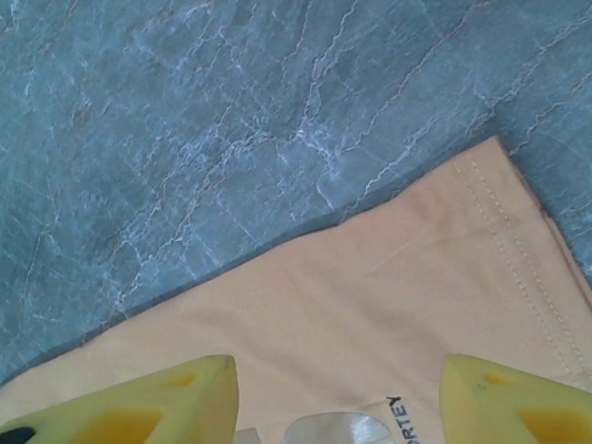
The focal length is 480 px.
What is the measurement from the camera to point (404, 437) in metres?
0.211

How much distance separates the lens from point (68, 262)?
0.281m

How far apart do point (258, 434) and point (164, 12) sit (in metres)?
0.210

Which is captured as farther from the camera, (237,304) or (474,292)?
(237,304)

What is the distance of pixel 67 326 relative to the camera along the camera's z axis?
0.956ft

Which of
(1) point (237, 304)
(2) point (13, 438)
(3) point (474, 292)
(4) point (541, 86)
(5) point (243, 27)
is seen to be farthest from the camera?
(1) point (237, 304)

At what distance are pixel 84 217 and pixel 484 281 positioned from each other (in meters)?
0.209

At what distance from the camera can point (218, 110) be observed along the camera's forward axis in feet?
0.720

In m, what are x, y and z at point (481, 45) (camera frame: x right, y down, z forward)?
(0.068, -0.065, 0.166)

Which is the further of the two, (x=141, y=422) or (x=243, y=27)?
(x=243, y=27)

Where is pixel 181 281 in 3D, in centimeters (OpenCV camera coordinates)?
(-5.7, 3.0, 24.8)

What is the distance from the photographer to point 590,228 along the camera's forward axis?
162mm

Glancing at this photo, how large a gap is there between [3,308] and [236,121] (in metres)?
0.208

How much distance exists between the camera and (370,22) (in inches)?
7.17

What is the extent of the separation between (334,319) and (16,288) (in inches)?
8.18

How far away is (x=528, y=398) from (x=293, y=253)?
15.1cm

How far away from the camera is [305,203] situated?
209 millimetres

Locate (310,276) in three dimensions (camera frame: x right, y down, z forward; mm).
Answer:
(7, 24, 215)

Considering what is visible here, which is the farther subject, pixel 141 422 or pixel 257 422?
pixel 257 422

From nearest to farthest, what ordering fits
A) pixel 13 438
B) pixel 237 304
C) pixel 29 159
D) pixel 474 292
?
1. pixel 13 438
2. pixel 474 292
3. pixel 237 304
4. pixel 29 159

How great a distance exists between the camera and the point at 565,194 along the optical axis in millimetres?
164

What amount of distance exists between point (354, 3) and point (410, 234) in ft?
0.313

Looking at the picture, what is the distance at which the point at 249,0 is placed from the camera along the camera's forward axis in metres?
0.202
